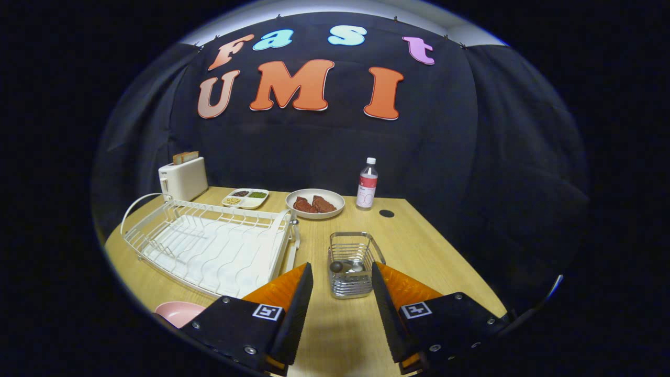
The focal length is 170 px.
Relative to the camera, is the pale wooden bench seen at (419,246) farther off than pixel (361,161)? Yes or no?
no
Pick the farther one: pixel (225,183) or pixel (308,103).
pixel (225,183)
For pixel (446,231) and pixel (277,80), how much farther from the camera is the first in cm? No need to be exact.
22
Please identify which of pixel (480,191) and pixel (325,269) is nearest the camera.
pixel (325,269)
distance from pixel (225,183) to the pale wooden bench seen at (419,246) in cm? No need to be exact.
84
